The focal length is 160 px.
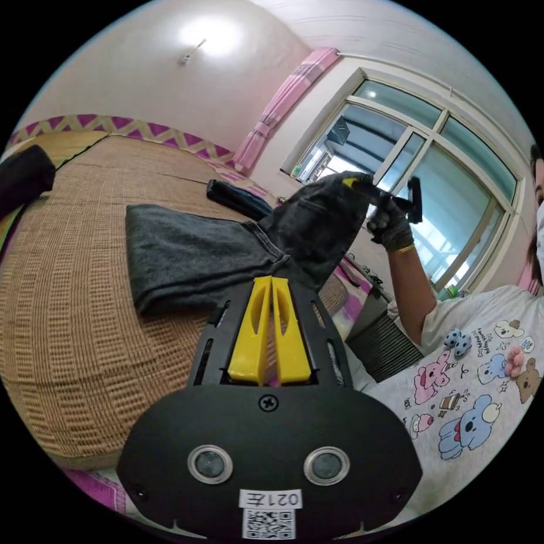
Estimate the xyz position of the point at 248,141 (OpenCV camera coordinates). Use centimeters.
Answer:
(-25.0, -133.9, 138.4)

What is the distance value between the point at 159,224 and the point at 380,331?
1297 mm

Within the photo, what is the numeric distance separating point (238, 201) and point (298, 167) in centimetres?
114.6

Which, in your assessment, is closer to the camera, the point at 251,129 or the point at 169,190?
the point at 169,190

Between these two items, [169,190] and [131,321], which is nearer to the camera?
[131,321]

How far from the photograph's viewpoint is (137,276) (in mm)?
154

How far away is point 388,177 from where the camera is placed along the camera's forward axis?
0.991 metres

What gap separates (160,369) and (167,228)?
0.211 m

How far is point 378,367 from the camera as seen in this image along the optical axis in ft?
3.115

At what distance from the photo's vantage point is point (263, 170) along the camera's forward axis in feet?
4.982

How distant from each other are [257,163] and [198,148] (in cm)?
65.5

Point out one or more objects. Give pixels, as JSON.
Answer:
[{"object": "jeans", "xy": [225, 254]}]

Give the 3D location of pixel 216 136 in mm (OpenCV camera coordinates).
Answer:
(-599, -1430, 1351)

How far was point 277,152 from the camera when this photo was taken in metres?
1.400

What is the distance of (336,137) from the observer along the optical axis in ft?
4.903

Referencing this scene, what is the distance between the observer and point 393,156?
913mm

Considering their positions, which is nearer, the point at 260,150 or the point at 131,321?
the point at 131,321

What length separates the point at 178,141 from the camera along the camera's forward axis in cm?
115.5
